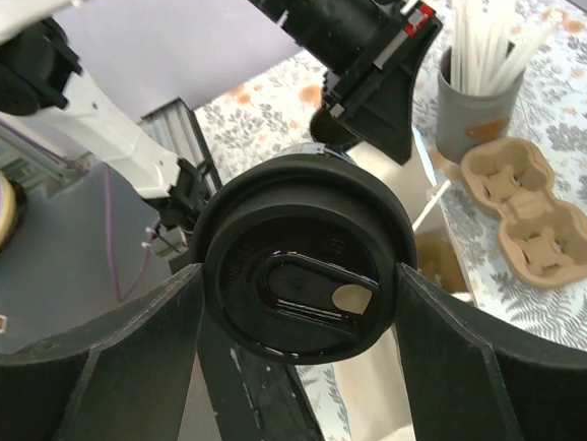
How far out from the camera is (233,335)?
0.156 m

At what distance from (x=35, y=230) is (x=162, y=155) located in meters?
0.464

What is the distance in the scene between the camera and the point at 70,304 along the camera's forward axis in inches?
28.44

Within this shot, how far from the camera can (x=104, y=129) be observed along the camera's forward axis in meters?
0.468

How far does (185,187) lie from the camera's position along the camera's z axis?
0.597m

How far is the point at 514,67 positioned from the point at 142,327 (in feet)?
1.782

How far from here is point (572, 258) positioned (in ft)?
1.620

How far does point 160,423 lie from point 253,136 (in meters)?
0.703

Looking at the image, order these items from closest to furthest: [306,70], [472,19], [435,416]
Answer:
[435,416], [472,19], [306,70]

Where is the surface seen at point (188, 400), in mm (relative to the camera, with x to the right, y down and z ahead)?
(-153, 264, 583)

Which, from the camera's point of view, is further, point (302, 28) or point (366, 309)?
point (302, 28)

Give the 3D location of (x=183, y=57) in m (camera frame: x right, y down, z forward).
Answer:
(-0.219, -0.325, 0.798)

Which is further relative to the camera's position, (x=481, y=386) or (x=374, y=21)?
(x=374, y=21)

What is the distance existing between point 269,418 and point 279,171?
0.496 m

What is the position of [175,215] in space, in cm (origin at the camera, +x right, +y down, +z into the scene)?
(-17.9, -0.7, 61.0)

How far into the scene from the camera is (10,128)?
0.759 metres

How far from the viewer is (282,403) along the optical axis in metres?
0.545

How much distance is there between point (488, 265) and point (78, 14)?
0.758m

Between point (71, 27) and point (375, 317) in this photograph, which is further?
point (71, 27)

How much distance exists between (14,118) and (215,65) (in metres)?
0.392

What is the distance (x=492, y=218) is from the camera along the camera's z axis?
56.8 centimetres

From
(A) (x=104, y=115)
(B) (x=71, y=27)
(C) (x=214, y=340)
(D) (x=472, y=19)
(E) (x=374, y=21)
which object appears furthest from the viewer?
(B) (x=71, y=27)

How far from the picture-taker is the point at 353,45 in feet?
0.917
